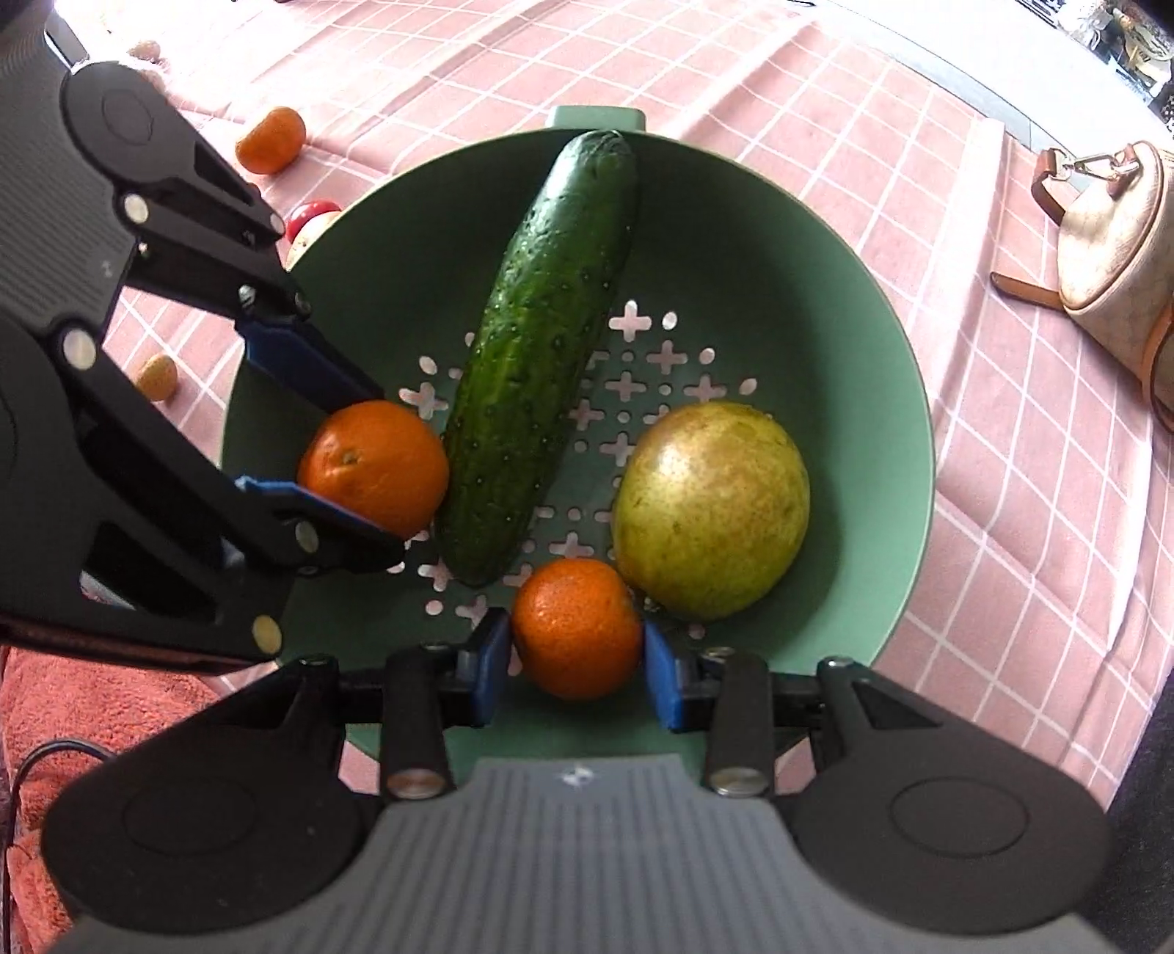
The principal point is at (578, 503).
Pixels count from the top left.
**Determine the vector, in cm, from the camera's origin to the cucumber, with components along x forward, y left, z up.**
(15.0, 1.0, 4.9)

